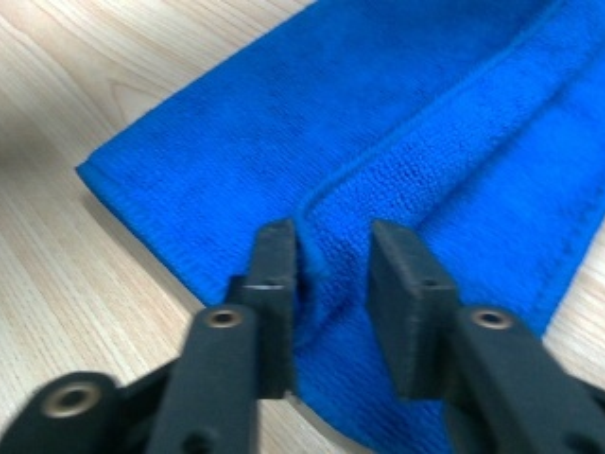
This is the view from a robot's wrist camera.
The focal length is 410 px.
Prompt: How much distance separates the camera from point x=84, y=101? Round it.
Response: 7 inches

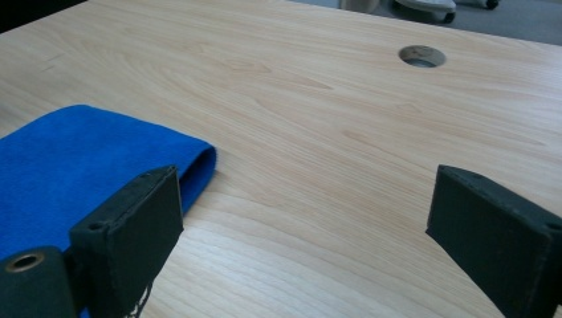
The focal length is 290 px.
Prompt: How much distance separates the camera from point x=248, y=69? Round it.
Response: 13 inches

